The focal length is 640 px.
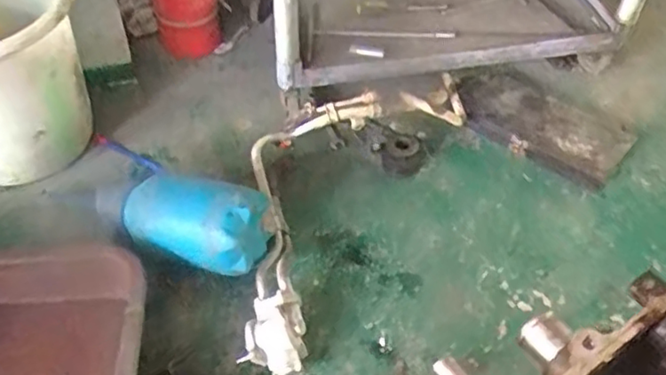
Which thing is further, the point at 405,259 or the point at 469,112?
the point at 469,112

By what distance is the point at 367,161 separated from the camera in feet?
3.75

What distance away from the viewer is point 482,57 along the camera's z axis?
3.977ft

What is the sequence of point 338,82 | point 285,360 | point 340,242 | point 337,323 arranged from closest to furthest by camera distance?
1. point 285,360
2. point 337,323
3. point 340,242
4. point 338,82

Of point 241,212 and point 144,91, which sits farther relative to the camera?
point 144,91

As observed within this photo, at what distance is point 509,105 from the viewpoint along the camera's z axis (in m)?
1.21

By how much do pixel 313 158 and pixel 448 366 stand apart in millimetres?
739

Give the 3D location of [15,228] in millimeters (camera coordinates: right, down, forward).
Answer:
(-524, 68, 1045)

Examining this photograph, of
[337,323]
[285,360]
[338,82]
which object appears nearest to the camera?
[285,360]

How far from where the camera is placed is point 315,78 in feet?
3.82

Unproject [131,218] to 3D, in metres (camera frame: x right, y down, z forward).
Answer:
(-0.320, 0.049, 1.013)

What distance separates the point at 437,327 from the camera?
944mm

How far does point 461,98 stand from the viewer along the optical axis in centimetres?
120.3

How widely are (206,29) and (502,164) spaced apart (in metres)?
0.63

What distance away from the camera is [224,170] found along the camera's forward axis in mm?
1158

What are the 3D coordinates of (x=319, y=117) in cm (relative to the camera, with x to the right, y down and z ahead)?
(-2.4, -11.9, 109.4)

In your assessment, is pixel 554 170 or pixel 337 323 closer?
pixel 337 323

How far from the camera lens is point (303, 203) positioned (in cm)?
109.3

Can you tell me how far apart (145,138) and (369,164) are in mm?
460

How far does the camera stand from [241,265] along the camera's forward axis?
926 millimetres

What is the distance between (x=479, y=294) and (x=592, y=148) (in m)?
0.36

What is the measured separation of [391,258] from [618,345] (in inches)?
27.38

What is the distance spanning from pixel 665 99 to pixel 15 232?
3.960 feet
